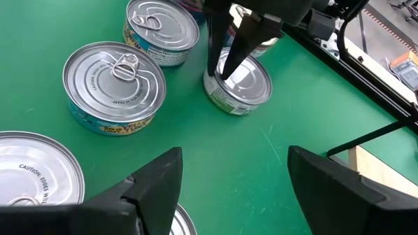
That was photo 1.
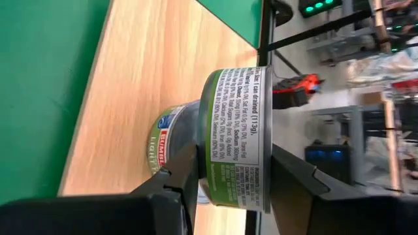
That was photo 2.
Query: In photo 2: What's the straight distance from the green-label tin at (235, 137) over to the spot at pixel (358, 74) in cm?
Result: ~427.0 cm
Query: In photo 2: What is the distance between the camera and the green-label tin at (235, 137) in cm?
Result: It's about 9.4 cm away.
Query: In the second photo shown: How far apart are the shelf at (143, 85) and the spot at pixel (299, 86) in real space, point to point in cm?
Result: Looks like 175.6 cm.
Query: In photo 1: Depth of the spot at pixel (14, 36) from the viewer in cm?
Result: Somewhere near 21.4 cm.
